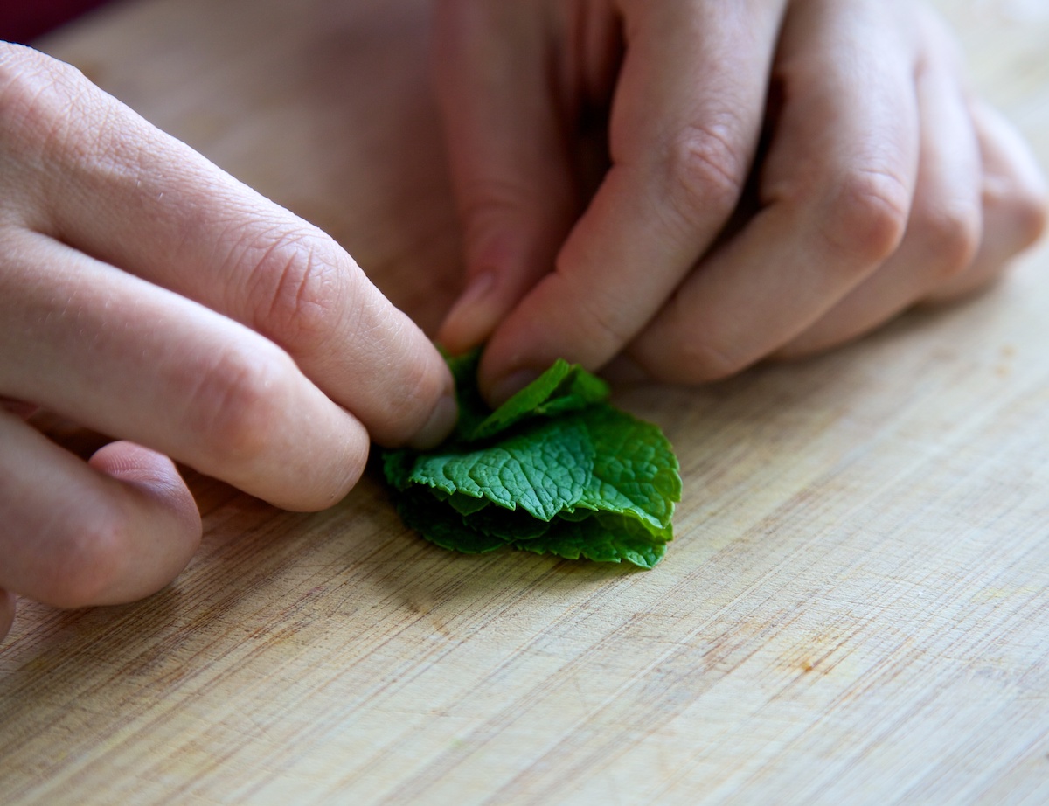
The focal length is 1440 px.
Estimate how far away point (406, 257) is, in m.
0.24
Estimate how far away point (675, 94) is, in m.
0.21
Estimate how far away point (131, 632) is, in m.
0.18
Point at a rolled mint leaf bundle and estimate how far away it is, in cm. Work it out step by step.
Location: (542, 475)
Endpoints: (383, 464), (678, 482)
Apparent size = √((678 - 383)² + (482 - 464)²) = 296 px
Physical size ≈ 4.0 cm
Depth = focal length × physical size / apparent size = 1440 × 4.0 / 296 = 19.5 cm
